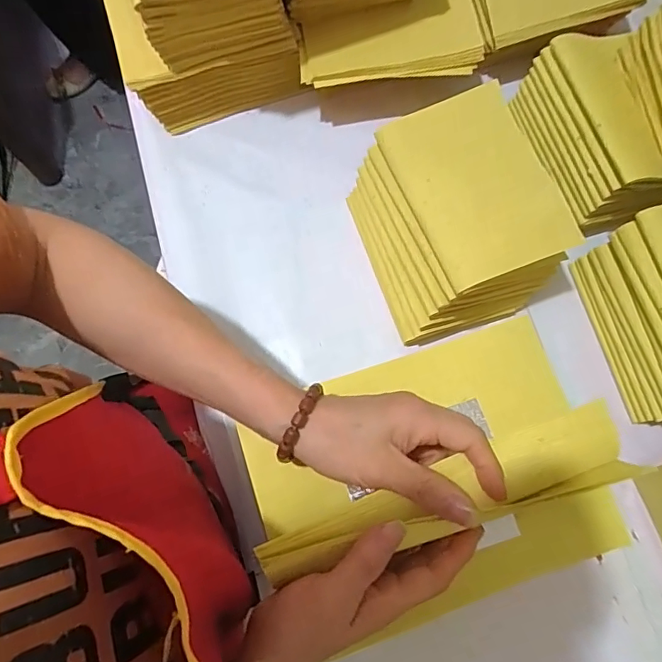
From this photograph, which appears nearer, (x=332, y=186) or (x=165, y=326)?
(x=165, y=326)

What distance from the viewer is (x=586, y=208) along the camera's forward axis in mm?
456

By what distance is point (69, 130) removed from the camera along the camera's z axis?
5.384 ft

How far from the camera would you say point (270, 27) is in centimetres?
45.2

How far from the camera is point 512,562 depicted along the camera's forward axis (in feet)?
1.08

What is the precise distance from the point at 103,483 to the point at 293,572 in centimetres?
11.7

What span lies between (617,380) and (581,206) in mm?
163

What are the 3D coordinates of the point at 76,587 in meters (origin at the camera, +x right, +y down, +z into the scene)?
(-0.093, 0.094, 0.182)

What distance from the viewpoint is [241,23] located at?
43.7 cm

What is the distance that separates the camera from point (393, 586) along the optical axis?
0.27 meters

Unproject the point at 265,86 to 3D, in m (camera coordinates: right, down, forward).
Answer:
(-0.068, -0.253, 0.514)

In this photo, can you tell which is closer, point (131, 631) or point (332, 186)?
point (131, 631)

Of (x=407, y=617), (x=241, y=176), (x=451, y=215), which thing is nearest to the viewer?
(x=407, y=617)

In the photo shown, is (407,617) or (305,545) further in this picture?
(407,617)

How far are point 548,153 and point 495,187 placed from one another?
5.51 inches

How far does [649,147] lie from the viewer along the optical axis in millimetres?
424

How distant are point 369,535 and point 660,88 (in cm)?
44.6

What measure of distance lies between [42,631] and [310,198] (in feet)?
1.41

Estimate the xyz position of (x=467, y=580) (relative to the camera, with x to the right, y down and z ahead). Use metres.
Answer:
(0.089, 0.163, 0.324)

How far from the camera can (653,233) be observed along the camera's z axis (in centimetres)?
39.9

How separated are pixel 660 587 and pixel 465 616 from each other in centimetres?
16.2

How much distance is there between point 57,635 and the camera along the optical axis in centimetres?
17.1

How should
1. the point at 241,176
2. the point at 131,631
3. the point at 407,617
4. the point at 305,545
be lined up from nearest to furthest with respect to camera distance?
the point at 131,631, the point at 305,545, the point at 407,617, the point at 241,176
